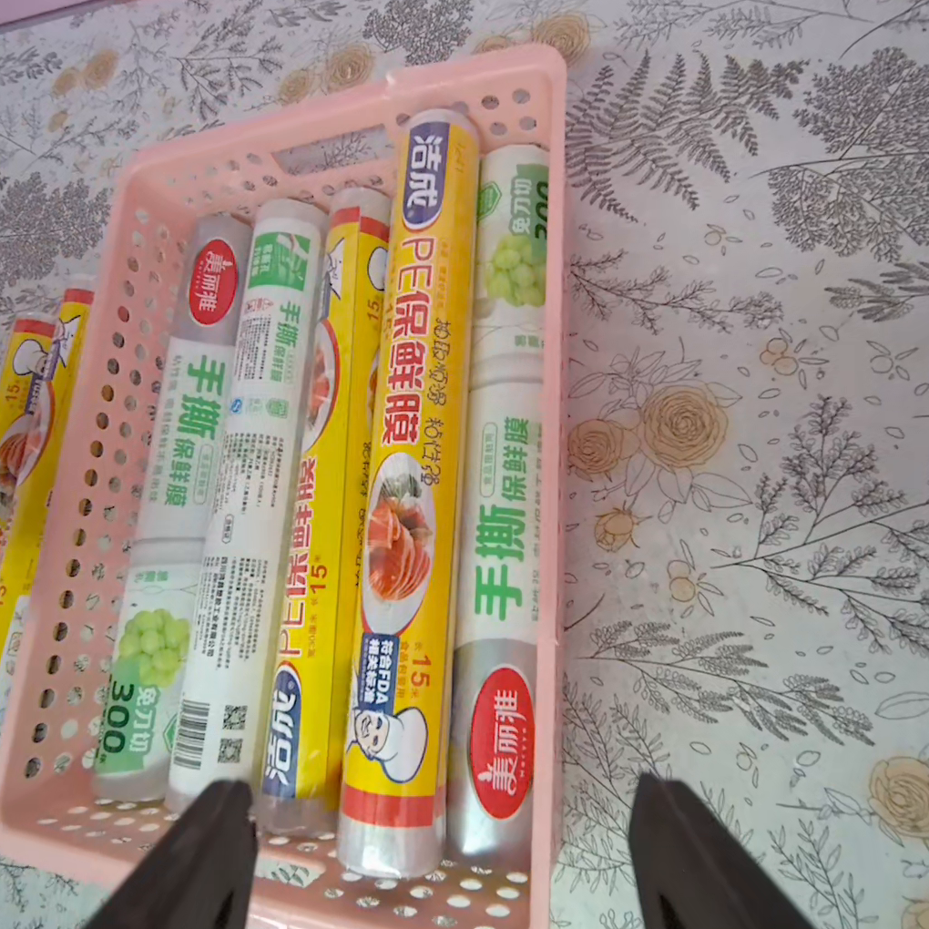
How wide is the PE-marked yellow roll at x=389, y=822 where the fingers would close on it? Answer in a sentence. A grasp on the PE-marked yellow roll at x=389, y=822 requires a jaw opening of about 37 mm.
